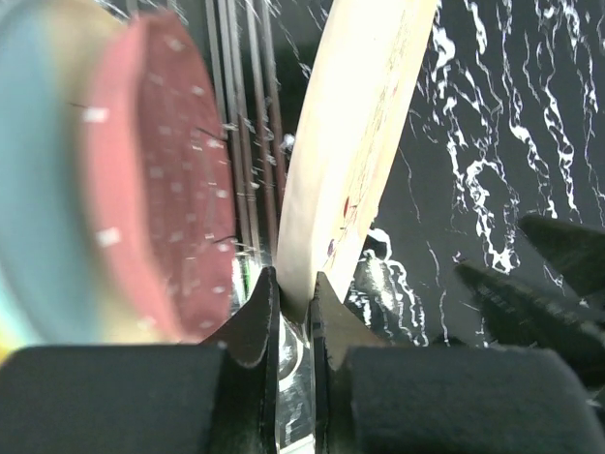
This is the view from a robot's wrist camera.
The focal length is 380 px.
what depth is the surface at x=535, y=289 at
A) 7.7 inches
B) 1.7 inches
C) 2.8 inches
D) 4.6 inches
Answer: A
Which is closer to the camera if you compare the surface at x=57, y=313 and the surface at x=596, y=18?
A) the surface at x=596, y=18
B) the surface at x=57, y=313
Answer: B
Depth to the surface at x=136, y=391, please.
A) 1.3 inches
B) 0.8 inches
Answer: A
Is the distance from the camera to the surface at x=449, y=33 greater than the distance to the surface at x=51, y=20?
A) No
B) Yes
Answer: B
Estimate the camera's range to the surface at x=324, y=173.
A) 3.3 inches
B) 6.3 inches
Answer: A
